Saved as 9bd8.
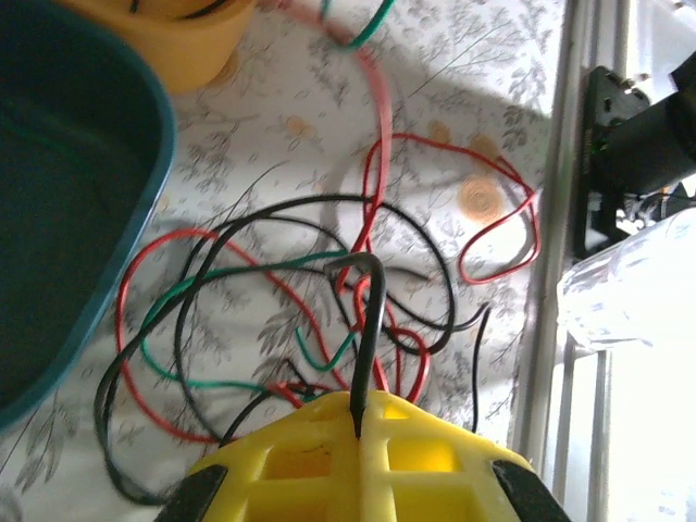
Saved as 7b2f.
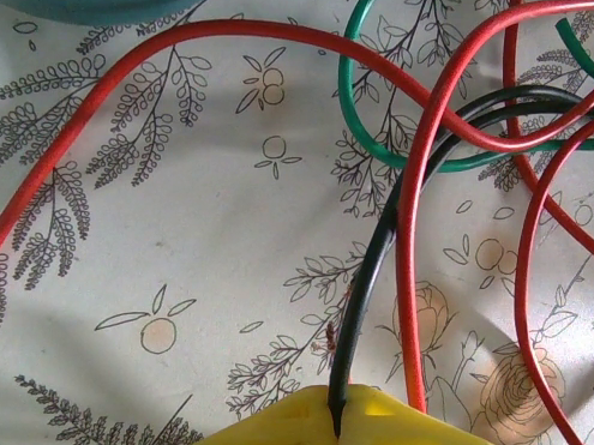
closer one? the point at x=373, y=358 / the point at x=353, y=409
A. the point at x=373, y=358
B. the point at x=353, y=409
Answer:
B
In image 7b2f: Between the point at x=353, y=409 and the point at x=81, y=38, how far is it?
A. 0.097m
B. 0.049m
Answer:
A
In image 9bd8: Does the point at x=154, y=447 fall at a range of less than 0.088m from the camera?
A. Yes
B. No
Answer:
B
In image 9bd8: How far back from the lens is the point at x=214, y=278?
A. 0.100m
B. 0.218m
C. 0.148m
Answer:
B
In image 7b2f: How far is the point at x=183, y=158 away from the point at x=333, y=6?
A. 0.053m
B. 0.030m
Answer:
A
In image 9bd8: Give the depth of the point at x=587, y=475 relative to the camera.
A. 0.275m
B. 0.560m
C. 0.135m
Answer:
A
